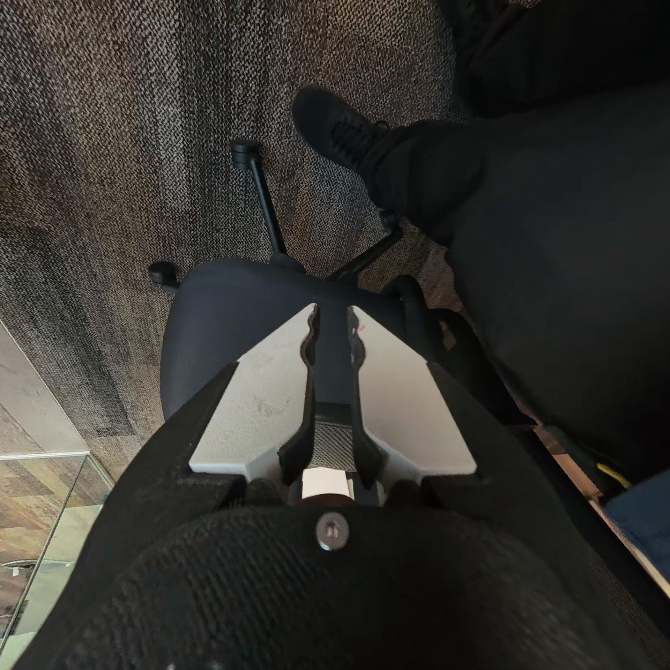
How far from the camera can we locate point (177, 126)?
582 mm

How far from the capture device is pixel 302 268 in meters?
0.492

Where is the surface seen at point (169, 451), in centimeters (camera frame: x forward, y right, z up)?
(6.7, -3.9, -2.8)

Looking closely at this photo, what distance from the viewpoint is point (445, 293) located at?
1.053 metres

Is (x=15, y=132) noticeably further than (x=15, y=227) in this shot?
No

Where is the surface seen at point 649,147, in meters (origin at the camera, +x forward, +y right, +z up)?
(0.179, 0.200, 0.119)

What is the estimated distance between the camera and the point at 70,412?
1126 mm

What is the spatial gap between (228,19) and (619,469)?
2.656 ft

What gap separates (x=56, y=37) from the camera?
47.3 centimetres

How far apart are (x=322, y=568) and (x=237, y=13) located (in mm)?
768

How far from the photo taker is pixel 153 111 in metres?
0.558

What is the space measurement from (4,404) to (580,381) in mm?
1621

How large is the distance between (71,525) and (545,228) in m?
1.955

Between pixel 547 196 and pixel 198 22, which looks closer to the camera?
pixel 547 196

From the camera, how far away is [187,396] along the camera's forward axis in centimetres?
47.3

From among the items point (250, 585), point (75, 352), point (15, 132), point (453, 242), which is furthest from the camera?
point (75, 352)

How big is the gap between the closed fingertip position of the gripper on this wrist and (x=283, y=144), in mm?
652

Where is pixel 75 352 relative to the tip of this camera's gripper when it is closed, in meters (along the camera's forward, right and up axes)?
(0.775, -0.856, -0.073)

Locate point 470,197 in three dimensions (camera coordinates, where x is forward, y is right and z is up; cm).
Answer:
(30.9, 14.9, 15.1)

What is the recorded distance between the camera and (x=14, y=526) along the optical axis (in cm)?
178.1

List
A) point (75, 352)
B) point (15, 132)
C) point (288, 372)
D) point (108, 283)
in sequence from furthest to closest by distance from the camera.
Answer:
point (75, 352) > point (108, 283) > point (15, 132) > point (288, 372)

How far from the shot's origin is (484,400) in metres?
0.388

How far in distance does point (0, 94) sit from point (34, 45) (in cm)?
11.3

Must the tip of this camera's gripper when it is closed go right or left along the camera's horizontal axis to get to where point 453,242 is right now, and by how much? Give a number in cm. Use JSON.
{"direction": "right", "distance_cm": 14.2}

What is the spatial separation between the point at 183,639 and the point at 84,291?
3.371ft

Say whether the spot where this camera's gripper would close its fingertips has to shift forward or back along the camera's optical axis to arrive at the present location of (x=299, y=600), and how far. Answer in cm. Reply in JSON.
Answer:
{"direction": "back", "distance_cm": 11.0}

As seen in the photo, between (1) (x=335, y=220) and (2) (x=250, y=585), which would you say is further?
(1) (x=335, y=220)
